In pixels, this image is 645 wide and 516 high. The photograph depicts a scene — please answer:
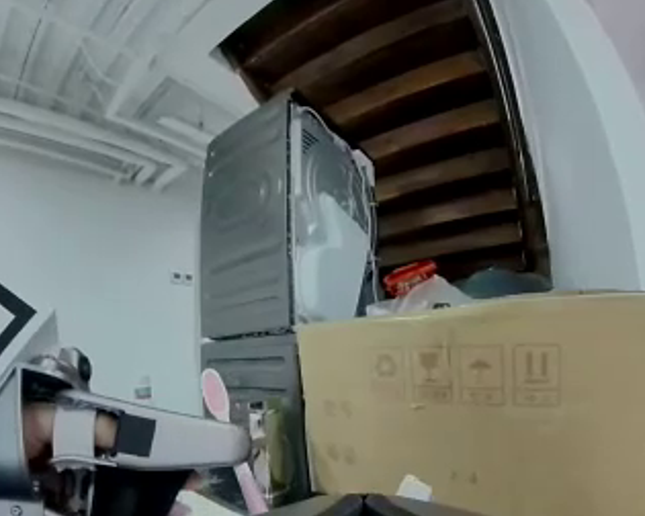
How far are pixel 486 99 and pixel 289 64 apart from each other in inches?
43.98

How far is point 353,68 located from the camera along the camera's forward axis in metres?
1.651

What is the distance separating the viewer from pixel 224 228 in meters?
1.169

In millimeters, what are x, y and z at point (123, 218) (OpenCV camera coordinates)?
(-1598, -379, 2404)

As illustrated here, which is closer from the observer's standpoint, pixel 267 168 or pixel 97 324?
pixel 267 168

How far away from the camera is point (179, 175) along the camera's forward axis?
2.520m

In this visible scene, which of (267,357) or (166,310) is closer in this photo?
(267,357)

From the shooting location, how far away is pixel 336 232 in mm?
1075

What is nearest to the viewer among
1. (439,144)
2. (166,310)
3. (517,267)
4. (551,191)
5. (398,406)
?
(398,406)

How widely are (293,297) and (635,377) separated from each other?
817 millimetres

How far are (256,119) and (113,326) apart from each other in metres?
1.915

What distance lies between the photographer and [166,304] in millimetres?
2523

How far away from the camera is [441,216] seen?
204.6 centimetres

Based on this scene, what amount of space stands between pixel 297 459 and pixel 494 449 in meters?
0.356

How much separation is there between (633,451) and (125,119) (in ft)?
8.743

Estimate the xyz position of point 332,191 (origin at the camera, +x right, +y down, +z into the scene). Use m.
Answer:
(0.036, -0.247, 1.175)

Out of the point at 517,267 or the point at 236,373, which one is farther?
the point at 517,267

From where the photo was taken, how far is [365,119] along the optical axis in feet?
5.964

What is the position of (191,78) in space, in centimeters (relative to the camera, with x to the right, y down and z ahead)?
(-78.2, -108.6, 178.7)

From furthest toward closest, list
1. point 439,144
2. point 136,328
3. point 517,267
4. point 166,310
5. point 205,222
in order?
point 166,310 → point 136,328 → point 517,267 → point 439,144 → point 205,222

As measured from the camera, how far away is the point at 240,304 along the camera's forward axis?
103.4 cm

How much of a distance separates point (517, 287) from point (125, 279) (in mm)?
2621

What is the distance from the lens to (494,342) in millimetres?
294
